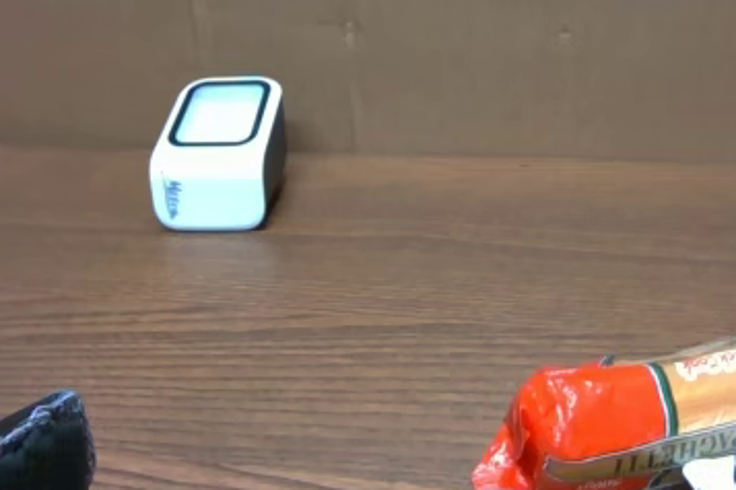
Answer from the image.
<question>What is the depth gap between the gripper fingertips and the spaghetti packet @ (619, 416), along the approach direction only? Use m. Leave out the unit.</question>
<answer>0.129</answer>
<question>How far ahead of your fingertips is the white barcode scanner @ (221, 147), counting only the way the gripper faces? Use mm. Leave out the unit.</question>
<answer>407</answer>
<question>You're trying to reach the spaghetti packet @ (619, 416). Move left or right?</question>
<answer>right</answer>
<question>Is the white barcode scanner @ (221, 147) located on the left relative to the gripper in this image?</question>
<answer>Yes.</answer>
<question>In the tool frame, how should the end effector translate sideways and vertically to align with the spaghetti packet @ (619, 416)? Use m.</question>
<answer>0.081 to the right, 0.120 down</answer>
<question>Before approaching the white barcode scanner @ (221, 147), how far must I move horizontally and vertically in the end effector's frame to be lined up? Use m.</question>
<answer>0.148 to the left, 0.116 down</answer>
